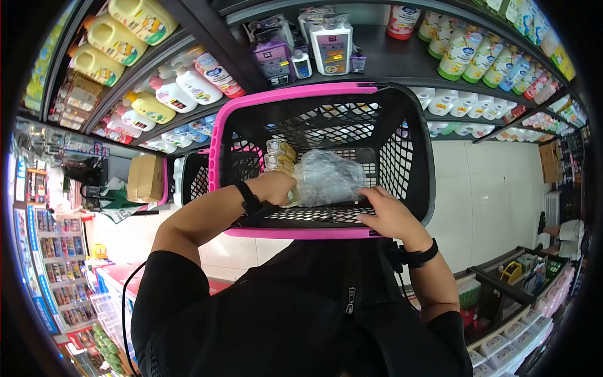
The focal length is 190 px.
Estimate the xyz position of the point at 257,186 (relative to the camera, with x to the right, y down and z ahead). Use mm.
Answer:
(-93, 2, 397)

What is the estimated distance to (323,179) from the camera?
837 millimetres

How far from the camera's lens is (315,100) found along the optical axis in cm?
50.2

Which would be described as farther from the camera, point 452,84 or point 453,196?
point 453,196

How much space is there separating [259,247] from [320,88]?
1.226m

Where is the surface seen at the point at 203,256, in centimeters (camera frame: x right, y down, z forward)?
(-83.3, 60.3, 140.6)

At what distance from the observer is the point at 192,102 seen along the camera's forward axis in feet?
1.840

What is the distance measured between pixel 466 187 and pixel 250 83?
1605 millimetres

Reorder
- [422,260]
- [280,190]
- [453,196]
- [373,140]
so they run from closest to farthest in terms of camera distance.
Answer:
[422,260] → [280,190] → [373,140] → [453,196]

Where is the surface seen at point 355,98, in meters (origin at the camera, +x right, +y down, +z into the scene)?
(0.144, -0.233, 0.471)

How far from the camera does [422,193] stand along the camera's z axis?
1.321ft

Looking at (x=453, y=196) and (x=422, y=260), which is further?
(x=453, y=196)

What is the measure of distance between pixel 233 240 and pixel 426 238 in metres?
1.364

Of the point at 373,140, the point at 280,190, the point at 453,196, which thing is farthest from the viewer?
the point at 453,196

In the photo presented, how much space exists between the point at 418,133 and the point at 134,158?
4.905ft

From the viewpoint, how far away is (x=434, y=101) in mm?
666

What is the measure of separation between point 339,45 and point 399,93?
0.645ft

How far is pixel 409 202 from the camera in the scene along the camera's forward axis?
1.565 ft

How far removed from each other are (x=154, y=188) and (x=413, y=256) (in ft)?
4.288

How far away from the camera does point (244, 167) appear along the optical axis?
672 millimetres

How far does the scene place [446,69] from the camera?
0.398 meters

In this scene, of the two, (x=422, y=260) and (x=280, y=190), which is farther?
(x=280, y=190)

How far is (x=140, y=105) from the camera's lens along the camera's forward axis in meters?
0.476
